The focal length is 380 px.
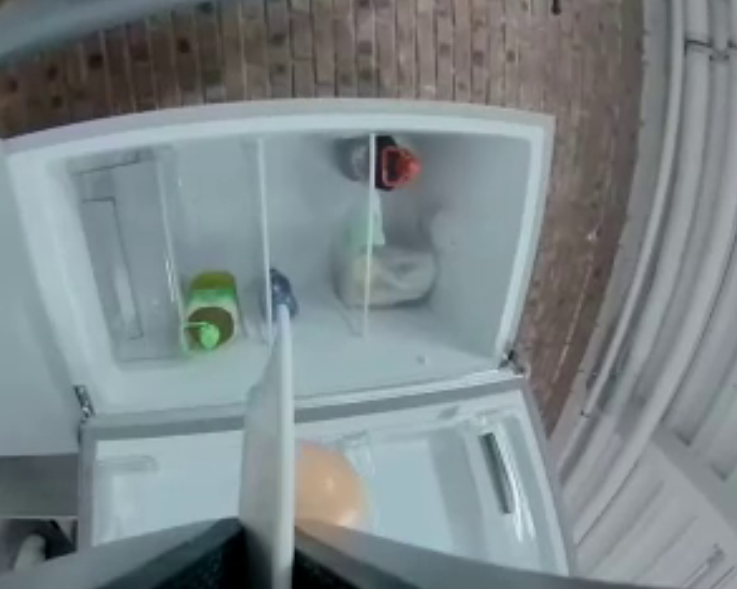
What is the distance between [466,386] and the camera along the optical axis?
2.213 feet

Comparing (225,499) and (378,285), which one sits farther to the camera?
(378,285)

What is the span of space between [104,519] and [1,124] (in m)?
1.021

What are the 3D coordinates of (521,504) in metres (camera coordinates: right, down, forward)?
(0.260, 0.324, 0.565)

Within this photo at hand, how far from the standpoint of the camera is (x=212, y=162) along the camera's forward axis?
2.702 feet

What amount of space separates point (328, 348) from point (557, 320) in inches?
46.85

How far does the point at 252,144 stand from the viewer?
2.771 feet

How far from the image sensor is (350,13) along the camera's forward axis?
0.922 meters

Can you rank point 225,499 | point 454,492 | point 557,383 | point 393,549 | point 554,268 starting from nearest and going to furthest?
point 393,549 < point 225,499 < point 454,492 < point 554,268 < point 557,383

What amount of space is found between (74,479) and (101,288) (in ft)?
2.186

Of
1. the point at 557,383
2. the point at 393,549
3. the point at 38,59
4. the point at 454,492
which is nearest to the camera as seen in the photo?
the point at 393,549

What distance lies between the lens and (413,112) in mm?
528

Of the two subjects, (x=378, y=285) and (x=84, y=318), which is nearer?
(x=84, y=318)

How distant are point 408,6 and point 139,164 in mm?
888

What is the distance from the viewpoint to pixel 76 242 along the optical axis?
474 millimetres

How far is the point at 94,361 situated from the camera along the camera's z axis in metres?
0.504

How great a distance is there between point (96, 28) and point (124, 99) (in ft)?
1.426

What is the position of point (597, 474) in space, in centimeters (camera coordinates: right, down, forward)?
(114.0, 81.5, 168.4)

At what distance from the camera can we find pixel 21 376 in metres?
0.386

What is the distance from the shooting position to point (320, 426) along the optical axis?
56.3 cm

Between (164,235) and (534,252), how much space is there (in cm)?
64.6

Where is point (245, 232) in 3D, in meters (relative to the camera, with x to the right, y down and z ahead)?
(-0.302, -0.160, 0.917)
